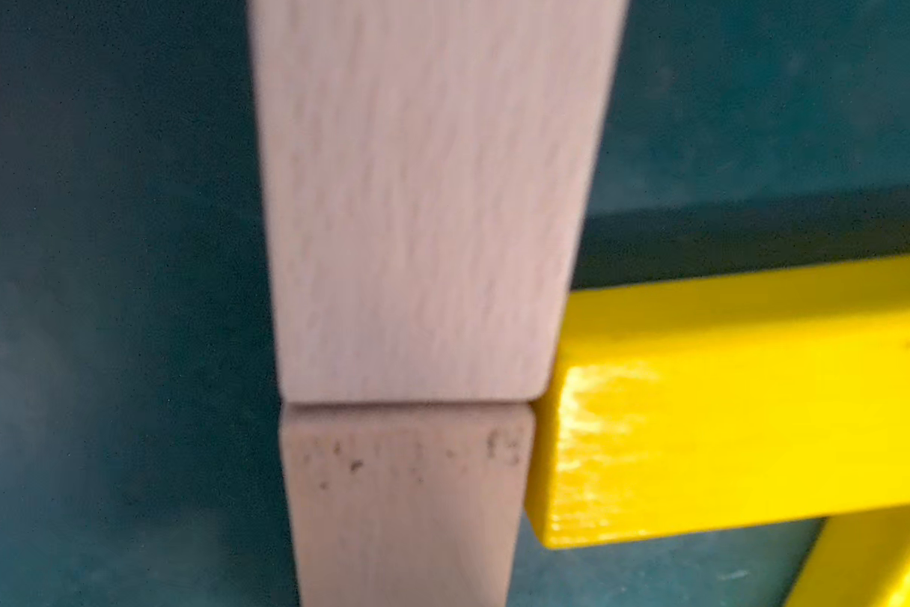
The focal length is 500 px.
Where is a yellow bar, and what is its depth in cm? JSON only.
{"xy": [765, 397], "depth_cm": 5.8}
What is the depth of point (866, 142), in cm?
5.6
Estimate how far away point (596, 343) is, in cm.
5.5
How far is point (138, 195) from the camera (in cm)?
5.4
